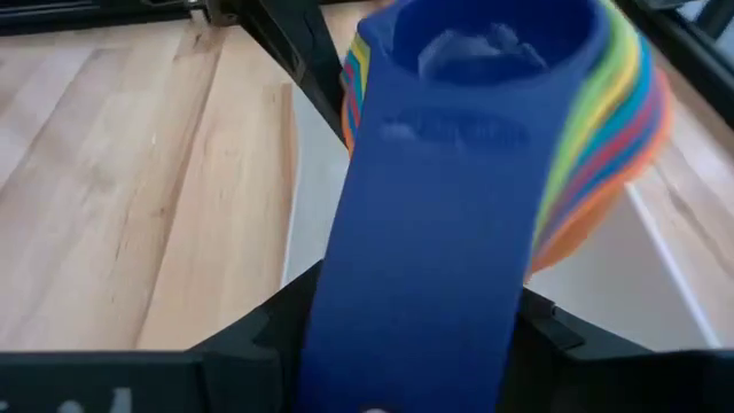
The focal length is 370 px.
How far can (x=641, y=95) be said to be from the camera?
8.8cm

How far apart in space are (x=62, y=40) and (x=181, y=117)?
222mm

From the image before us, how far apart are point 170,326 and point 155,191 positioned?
108mm

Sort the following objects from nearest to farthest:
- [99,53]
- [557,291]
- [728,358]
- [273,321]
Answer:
[728,358] → [273,321] → [557,291] → [99,53]

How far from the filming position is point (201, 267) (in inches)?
8.92

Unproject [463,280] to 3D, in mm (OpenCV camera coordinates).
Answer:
(20, 14, 72)

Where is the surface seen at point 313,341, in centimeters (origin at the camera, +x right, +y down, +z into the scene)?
(-0.9, 2.5, 7.0)

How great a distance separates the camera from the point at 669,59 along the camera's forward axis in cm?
31.6

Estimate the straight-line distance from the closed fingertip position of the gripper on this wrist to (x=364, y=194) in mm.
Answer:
39

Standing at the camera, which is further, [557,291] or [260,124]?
[260,124]

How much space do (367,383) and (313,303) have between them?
1.8cm

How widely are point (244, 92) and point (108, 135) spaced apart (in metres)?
0.12

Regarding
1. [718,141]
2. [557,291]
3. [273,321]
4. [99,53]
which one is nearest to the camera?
[273,321]

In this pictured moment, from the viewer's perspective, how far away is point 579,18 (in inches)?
3.45

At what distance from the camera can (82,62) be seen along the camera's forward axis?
1.225 ft

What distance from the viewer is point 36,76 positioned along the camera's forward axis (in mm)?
364

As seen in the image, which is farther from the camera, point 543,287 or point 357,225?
point 543,287

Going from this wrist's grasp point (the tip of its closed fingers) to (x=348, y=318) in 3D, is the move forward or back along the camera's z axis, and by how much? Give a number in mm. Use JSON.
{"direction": "back", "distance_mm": 38}

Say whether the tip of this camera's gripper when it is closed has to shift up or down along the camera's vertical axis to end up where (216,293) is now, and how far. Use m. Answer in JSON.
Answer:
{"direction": "down", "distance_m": 0.030}

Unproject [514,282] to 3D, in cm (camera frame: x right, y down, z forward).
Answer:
(2.9, 1.4, 7.1)

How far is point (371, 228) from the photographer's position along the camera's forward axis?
0.250ft

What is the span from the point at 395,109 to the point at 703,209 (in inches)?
10.10

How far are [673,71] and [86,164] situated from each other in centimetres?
48.6

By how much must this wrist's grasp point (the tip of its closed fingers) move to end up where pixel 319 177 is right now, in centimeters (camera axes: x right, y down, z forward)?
(-4.2, -4.2, 15.6)

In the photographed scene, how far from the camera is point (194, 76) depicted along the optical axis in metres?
0.35

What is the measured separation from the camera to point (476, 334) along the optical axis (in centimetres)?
6.9

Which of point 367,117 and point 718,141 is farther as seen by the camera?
point 718,141
